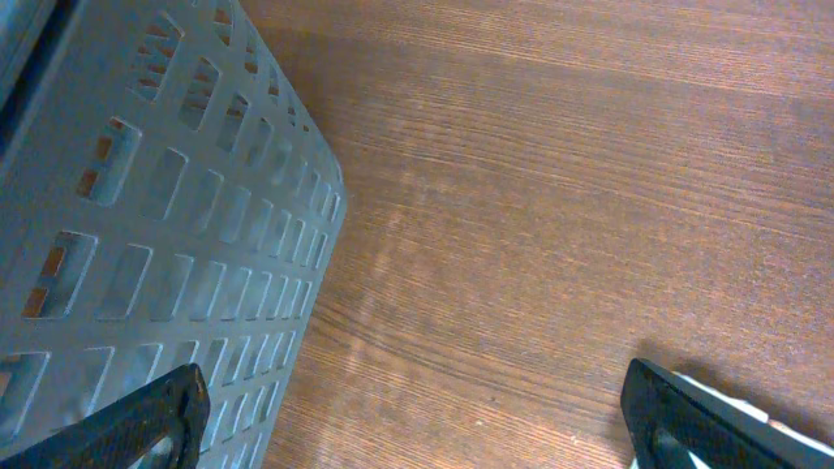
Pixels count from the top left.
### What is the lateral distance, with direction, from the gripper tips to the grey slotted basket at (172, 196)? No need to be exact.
Left 4 inches

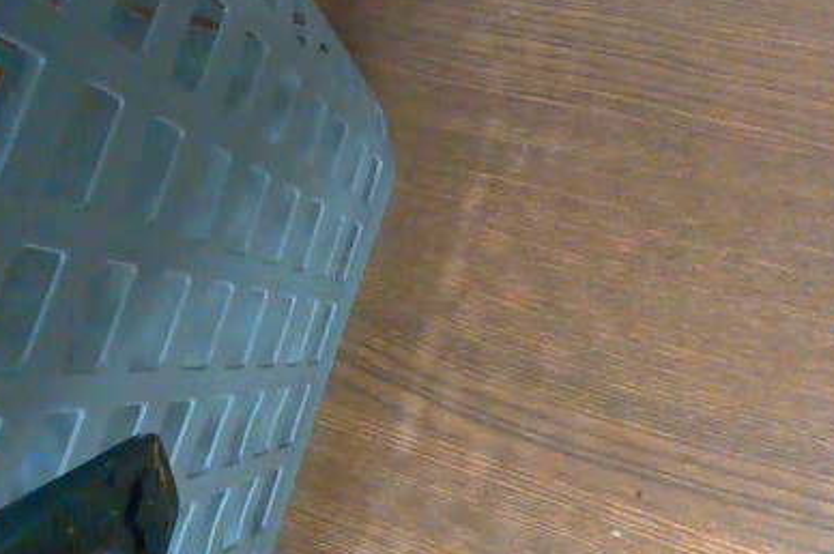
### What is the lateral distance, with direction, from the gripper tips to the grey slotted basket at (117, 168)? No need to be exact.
Left 4 inches

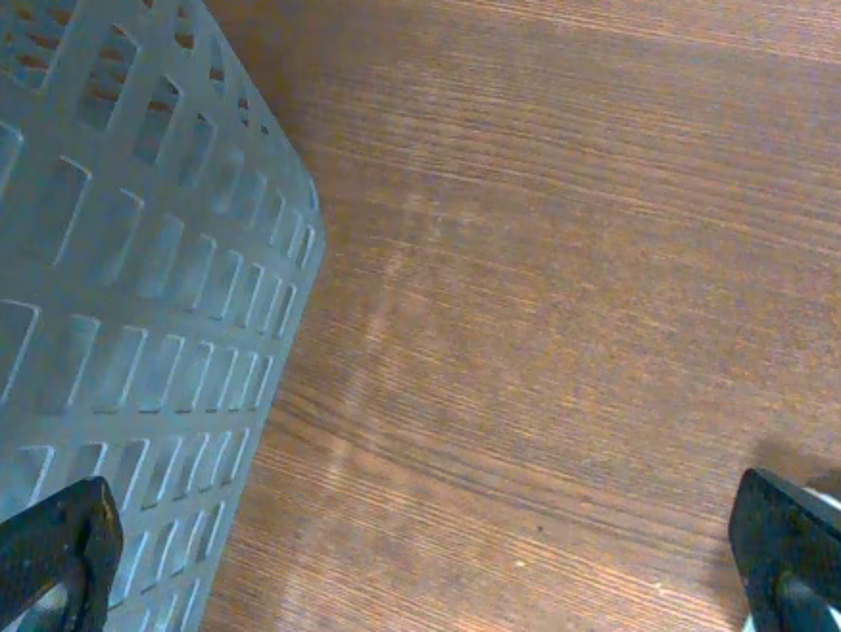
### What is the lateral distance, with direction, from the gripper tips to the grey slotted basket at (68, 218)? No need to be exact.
Left 4 inches

